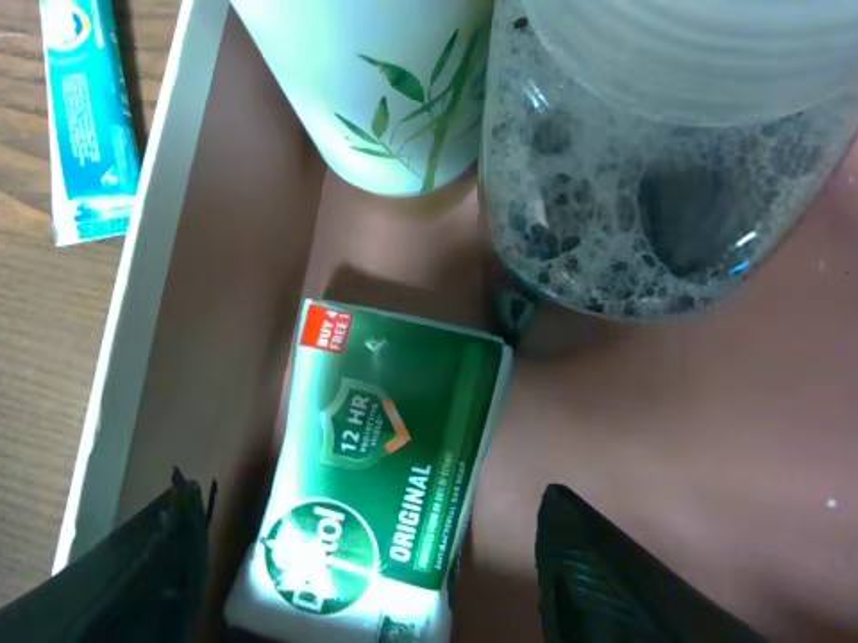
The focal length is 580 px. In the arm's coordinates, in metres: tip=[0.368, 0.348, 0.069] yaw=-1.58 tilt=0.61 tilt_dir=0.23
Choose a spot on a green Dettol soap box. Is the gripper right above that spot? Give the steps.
Green Dettol soap box: pixel (399, 377)
Where the gripper would land: (403, 494)
Gap right in the picture ~ -0.001 m
Gap up in the picture ~ 0.028 m
Picture right, in the arm's axes = (cos(yaw), sin(yaw)) = (cos(-1.58), sin(-1.58)) = (-0.009, -1.000)
Picture up, in the arm's axes = (-sin(yaw), cos(yaw)) = (1.000, -0.009)
Move = gap right * picture right + gap up * picture up = -0.001 * (-0.009, -1.000) + 0.028 * (1.000, -0.009) = (0.028, 0.001) m
Goal = tip + move = (0.368, 0.348) + (0.028, 0.001) = (0.396, 0.349) m
Distance to move = sqrt(0.028**2 + 0.001**2) = 0.028 m
Lined up (within 0.02 m)? 0.028 >= 0.02, so no
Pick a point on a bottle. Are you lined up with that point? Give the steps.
Bottle: pixel (676, 108)
Where the gripper would land: (403, 494)
Gap right in the picture ~ 0.040 m
Gap up in the picture ~ 0.051 m
Picture right, in the arm's axes = (cos(yaw), sin(yaw)) = (cos(-1.58), sin(-1.58)) = (-0.009, -1.000)
Picture up, in the arm's axes = (-sin(yaw), cos(yaw)) = (1.000, -0.009)
Move = gap right * picture right + gap up * picture up = 0.040 * (-0.009, -1.000) + 0.051 * (1.000, -0.009) = (0.051, -0.040) m
Goal = tip + move = (0.368, 0.348) + (0.051, -0.040) = (0.419, 0.308) m
Distance to move = sqrt(0.051**2 + (-0.040)**2) = 0.065 m
Lined up (within 0.02 m)? 0.065 >= 0.02, so no
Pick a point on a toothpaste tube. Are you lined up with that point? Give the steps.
Toothpaste tube: pixel (93, 134)
Where the gripper would land: (403, 494)
Gap right in the picture ~ -0.100 m
Gap up in the picture ~ 0.106 m
Picture right, in the arm's axes = (cos(yaw), sin(yaw)) = (cos(-1.58), sin(-1.58)) = (-0.009, -1.000)
Picture up, in the arm's axes = (-sin(yaw), cos(yaw)) = (1.000, -0.009)
Move = gap right * picture right + gap up * picture up = -0.100 * (-0.009, -1.000) + 0.106 * (1.000, -0.009) = (0.107, 0.099) m
Goal = tip + move = (0.368, 0.348) + (0.107, 0.099) = (0.475, 0.447) m
Distance to move = sqrt(0.107**2 + 0.099**2) = 0.146 m
Lined up (within 0.02 m)? 0.146 >= 0.02, so no
